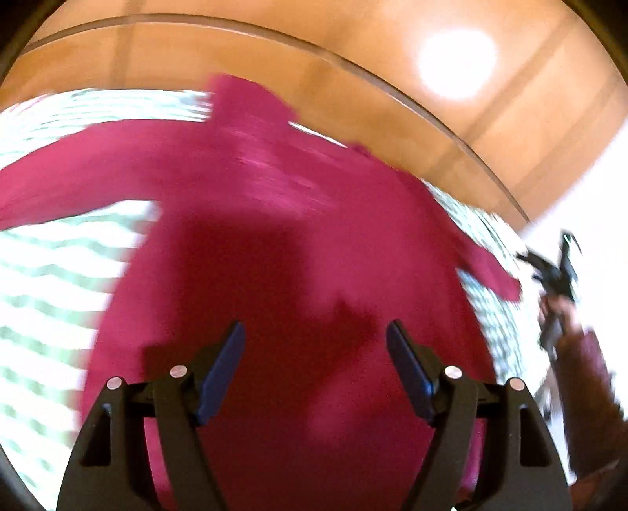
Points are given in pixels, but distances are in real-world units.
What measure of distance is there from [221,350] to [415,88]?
0.575m

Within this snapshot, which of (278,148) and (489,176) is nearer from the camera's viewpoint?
(278,148)

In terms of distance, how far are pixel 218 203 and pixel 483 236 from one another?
69.6cm

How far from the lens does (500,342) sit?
35.1 cm

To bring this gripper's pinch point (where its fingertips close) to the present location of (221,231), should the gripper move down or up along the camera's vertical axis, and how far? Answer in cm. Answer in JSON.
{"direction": "up", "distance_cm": 6.1}

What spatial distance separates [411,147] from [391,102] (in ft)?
0.468

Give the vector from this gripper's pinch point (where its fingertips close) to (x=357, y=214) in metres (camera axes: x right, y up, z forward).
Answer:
(0.049, 0.092, 0.136)

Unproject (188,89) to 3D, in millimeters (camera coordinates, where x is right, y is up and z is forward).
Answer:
(-258, 364, 354)

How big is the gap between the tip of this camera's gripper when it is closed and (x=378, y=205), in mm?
217

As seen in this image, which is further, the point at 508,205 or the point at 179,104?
the point at 508,205

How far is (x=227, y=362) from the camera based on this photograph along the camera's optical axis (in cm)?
9.0

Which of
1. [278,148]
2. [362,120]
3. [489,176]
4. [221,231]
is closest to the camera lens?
[221,231]

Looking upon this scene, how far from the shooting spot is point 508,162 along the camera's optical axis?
1.754ft

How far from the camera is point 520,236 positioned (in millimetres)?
888

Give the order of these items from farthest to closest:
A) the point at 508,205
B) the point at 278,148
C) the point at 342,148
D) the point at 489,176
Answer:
1. the point at 508,205
2. the point at 489,176
3. the point at 342,148
4. the point at 278,148

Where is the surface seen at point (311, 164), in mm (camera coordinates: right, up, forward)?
(-2, 124, 281)

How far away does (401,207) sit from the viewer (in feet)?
1.062

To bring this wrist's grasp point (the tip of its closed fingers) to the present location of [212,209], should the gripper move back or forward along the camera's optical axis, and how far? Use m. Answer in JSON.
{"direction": "forward", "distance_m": 0.058}

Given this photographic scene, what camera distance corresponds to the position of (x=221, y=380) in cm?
8.2

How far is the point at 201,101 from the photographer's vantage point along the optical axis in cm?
32.0

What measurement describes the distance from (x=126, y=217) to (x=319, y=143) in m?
0.270

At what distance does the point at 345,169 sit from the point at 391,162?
0.334 metres

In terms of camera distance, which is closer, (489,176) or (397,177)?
(397,177)

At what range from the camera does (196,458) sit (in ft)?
0.128

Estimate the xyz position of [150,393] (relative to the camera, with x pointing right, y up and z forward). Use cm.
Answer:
(-5.7, -4.5, 6.2)

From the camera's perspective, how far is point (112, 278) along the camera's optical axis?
0.428 ft

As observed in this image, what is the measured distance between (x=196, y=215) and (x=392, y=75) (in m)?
0.474
